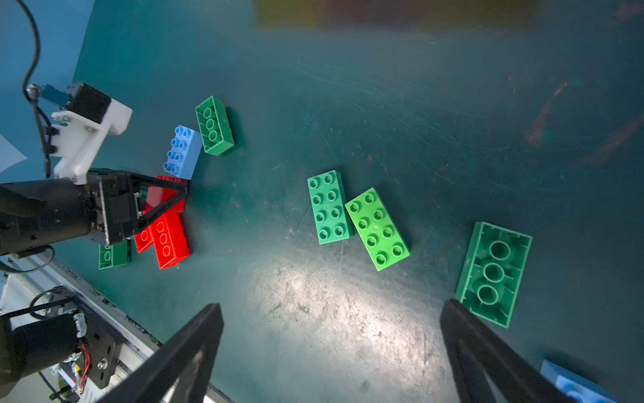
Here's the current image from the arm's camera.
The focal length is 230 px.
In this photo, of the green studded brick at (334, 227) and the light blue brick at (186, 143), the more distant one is the light blue brick.
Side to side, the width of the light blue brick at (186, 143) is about 3.9 cm.
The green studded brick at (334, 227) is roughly 3.3 cm across.
